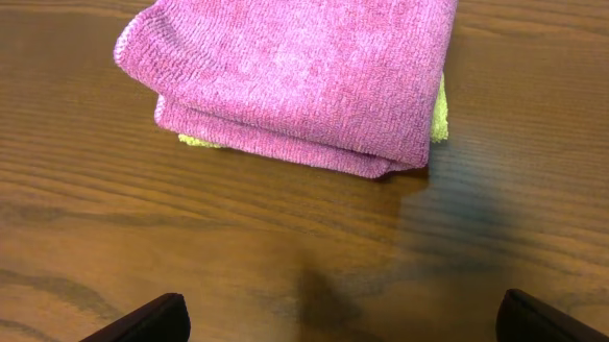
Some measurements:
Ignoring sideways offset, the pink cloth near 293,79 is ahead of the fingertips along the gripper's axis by 8.5cm.
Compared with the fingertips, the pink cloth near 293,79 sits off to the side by 1.8cm to the left.
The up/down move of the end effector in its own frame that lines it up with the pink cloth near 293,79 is 4.9cm up.
